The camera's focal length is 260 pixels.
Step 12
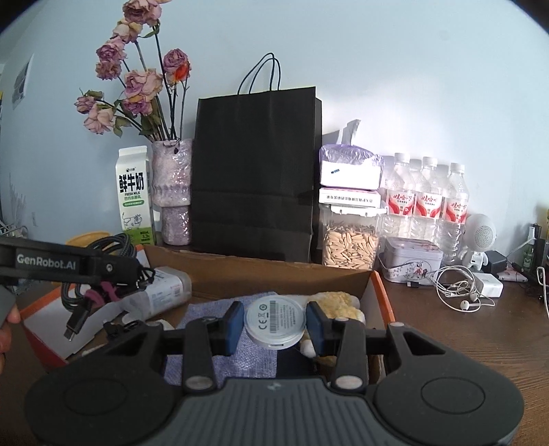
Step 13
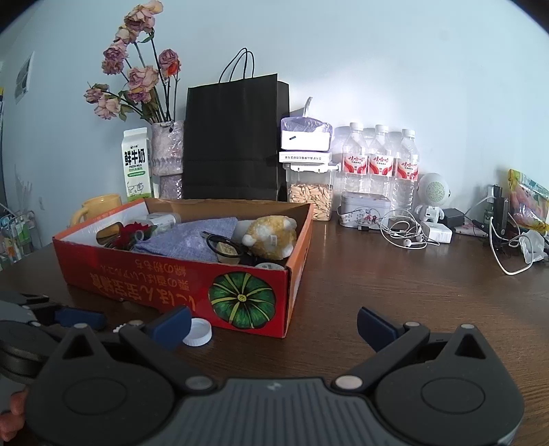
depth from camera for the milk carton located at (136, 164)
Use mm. Approx. 585 mm.
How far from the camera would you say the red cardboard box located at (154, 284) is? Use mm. Approx. 223 mm.
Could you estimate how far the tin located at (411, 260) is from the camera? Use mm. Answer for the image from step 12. Approx. 393 mm.
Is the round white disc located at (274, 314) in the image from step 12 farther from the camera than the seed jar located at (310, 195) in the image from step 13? No.
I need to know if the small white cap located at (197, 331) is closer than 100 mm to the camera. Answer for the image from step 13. No.
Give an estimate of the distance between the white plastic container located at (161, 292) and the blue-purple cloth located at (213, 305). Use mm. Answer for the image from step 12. Approx. 79 mm.
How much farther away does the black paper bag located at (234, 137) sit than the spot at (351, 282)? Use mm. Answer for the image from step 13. Approx. 233 mm.
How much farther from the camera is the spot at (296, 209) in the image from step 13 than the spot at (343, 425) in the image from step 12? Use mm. 355 mm.
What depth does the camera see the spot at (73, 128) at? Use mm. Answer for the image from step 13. Approx. 822 mm.
